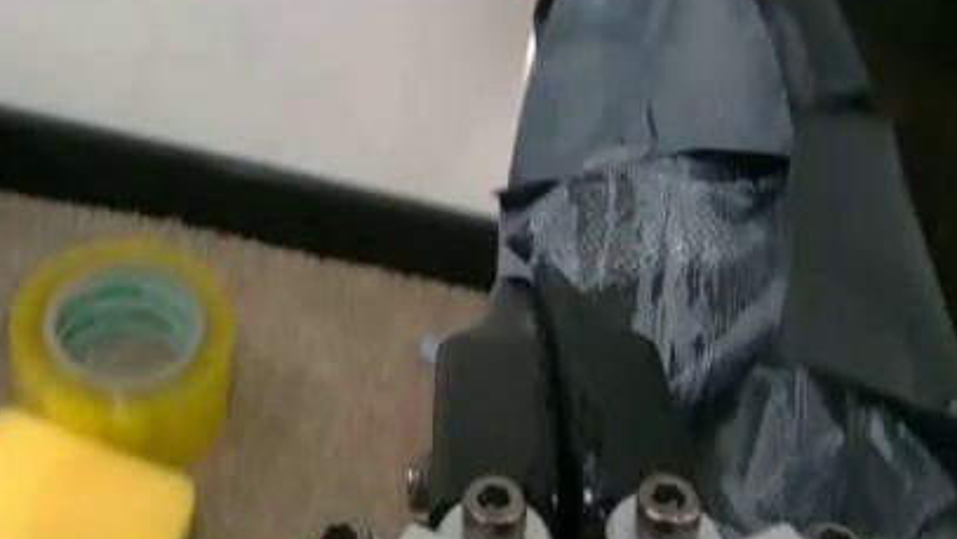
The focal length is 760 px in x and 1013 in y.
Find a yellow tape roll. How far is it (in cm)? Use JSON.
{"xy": [123, 328], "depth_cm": 47.6}
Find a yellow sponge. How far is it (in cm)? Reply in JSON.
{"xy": [59, 523], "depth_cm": 37.3}
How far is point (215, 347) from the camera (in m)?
0.456
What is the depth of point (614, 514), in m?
0.092
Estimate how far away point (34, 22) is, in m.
0.495
